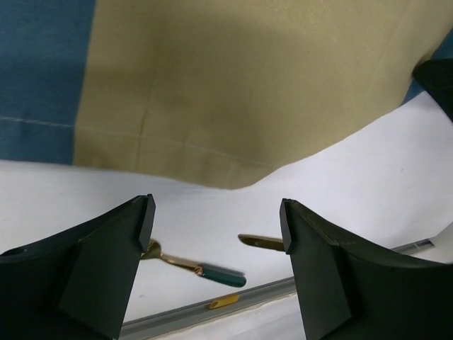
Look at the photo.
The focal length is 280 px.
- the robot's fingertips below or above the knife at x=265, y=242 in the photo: above
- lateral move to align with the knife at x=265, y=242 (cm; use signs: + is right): +5
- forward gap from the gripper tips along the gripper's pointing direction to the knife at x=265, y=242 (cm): 4
